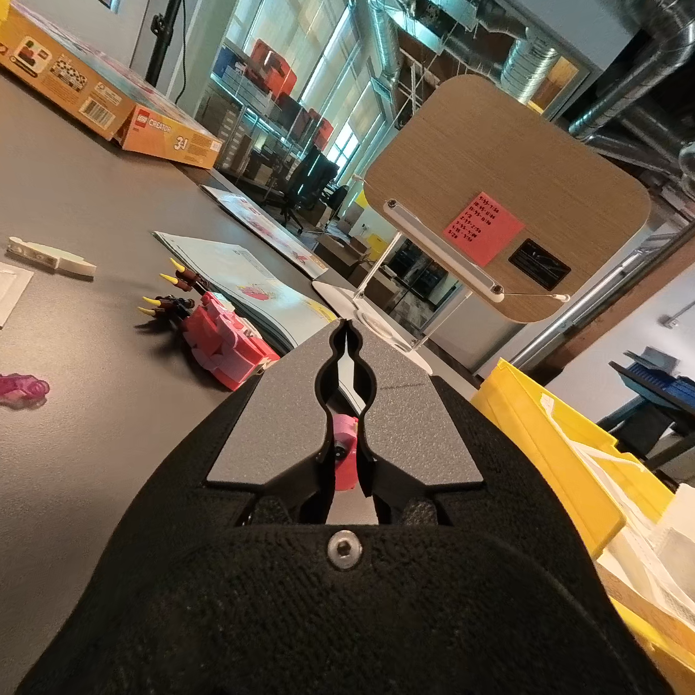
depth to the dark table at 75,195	0.251 metres.
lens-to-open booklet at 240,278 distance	0.324 metres.
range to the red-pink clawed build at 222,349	0.184 metres.
